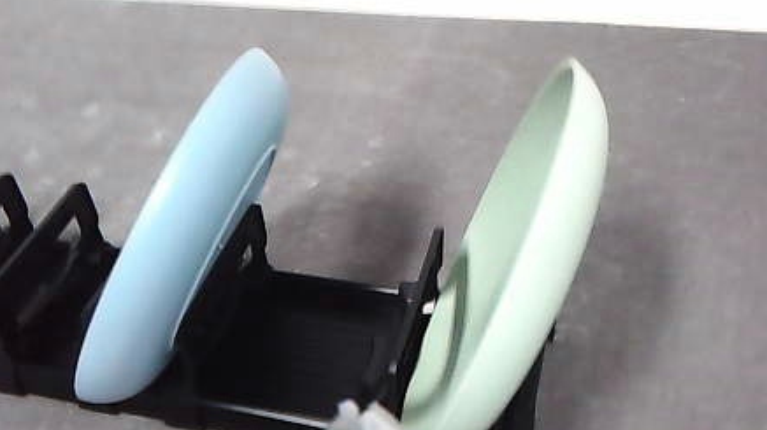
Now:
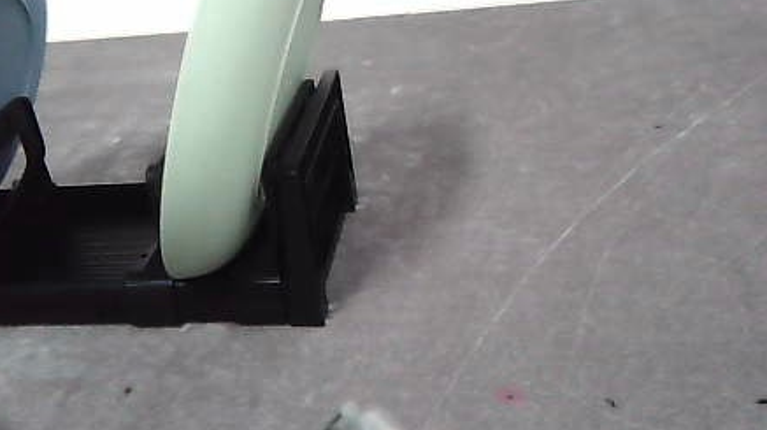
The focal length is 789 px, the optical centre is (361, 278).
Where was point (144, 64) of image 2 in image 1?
[333, 62]
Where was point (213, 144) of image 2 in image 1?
[474, 420]
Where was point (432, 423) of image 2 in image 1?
out of view
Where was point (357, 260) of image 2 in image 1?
[558, 416]
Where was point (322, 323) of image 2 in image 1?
out of view
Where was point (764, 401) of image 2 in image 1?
out of view
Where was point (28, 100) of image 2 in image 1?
[259, 206]
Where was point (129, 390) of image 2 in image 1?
out of view
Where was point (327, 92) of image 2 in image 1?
hidden
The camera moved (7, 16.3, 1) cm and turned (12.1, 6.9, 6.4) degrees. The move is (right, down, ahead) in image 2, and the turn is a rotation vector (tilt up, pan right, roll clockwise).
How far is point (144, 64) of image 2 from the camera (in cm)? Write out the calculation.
Same point in image 1: (333, 62)
Lens distortion: small
With the camera's turn undone = (333, 62) rotated by (-12.1, -6.9, -6.4) degrees = (225, 242)
Parallax in y = 242 - 64 = 178 px
Pixels from centre = 242 - 278 = -36 px
Depth = (focal length * move down - pixels from centre * move ahead) / parallax = (789 * 16.3 - (-36) * 1) / 178 = (12860.7 - (-36)) / 178 = 12896.7 / 178 = 72.5 cm
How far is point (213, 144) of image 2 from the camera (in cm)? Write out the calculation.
Same point in image 1: (474, 420)
Lens distortion: small
With the camera's turn undone = (474, 420) rotated by (-12.1, -6.9, -6.4) degrees = (408, 589)
Parallax in y = 589 - 144 = 445 px
Pixels from centre = 589 - 278 = 311 px
Depth = (focal length * move down - pixels from centre * move ahead) / parallax = (789 * 16.3 - 311 * 1) / 445 = (12860.7 - 311) / 445 = 12549.7 / 445 = 28.2 cm
